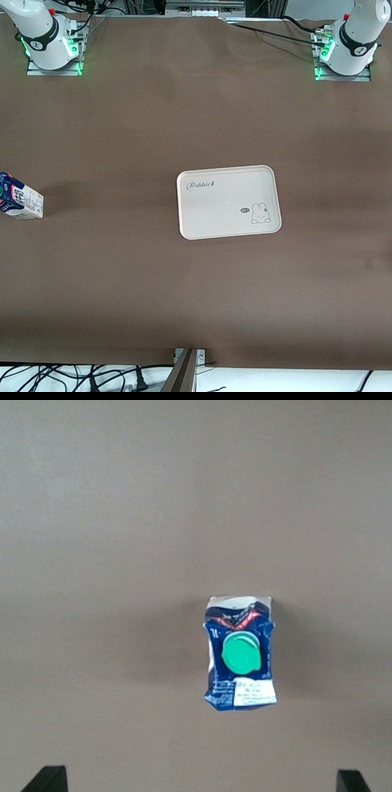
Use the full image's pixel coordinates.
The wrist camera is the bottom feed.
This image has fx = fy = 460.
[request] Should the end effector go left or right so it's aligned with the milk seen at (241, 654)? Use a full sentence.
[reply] Relative to the end effector, the milk seen at (241, 654) falls on the right.
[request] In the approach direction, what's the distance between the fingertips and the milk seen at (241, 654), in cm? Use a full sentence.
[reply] The along-axis distance from the fingertips to the milk seen at (241, 654) works out to 23.2 cm.
